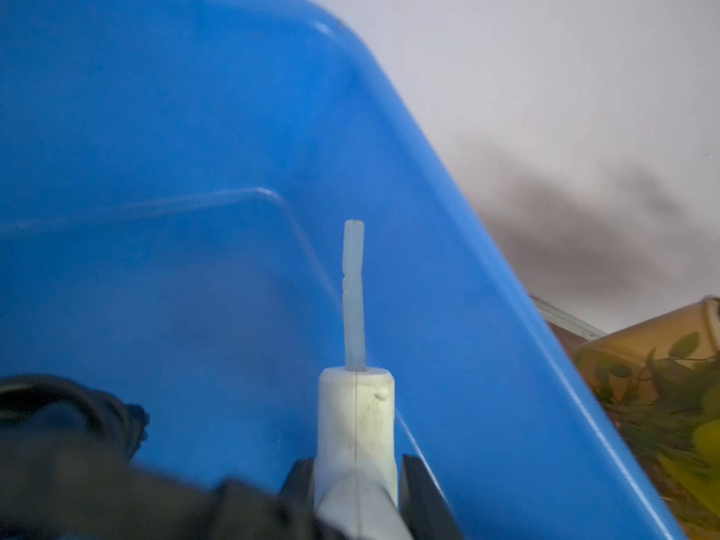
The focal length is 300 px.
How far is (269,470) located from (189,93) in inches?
8.15

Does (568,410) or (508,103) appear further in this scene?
(508,103)

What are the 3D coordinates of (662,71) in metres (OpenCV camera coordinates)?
(0.193, -0.119, 0.212)

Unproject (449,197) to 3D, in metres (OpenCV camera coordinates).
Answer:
(0.050, -0.037, 0.176)

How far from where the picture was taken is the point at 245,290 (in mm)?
212

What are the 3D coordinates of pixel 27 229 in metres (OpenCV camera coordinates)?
(-0.188, -0.021, 0.165)

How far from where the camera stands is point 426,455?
0.22 metres

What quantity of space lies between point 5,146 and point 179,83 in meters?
0.08

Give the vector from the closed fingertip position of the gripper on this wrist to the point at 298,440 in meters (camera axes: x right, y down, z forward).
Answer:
(-0.036, 0.045, 0.095)

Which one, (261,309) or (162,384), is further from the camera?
(261,309)

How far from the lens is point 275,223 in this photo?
0.826ft

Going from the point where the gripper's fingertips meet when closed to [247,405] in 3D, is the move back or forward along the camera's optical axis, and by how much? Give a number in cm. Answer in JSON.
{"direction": "forward", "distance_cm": 8.9}

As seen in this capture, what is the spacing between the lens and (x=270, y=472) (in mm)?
171

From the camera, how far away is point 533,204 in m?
0.31

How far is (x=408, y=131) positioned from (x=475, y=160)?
118 mm

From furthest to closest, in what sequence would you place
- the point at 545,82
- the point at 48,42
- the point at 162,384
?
the point at 545,82 → the point at 162,384 → the point at 48,42

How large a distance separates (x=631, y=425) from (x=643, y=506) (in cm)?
8.1

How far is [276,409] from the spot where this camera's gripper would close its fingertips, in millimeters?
112

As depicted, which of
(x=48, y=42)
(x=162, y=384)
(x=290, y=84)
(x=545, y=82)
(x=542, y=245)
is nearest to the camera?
(x=48, y=42)

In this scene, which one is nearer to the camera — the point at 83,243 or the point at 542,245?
the point at 83,243

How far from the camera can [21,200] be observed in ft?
0.52

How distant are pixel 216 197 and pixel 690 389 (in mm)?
337

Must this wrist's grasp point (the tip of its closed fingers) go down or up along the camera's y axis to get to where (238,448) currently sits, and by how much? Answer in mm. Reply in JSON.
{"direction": "down", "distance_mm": 41}

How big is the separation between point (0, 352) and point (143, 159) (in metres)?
0.12

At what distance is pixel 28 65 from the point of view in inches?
5.03

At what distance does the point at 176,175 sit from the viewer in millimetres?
203

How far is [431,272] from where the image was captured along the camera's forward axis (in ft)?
0.63
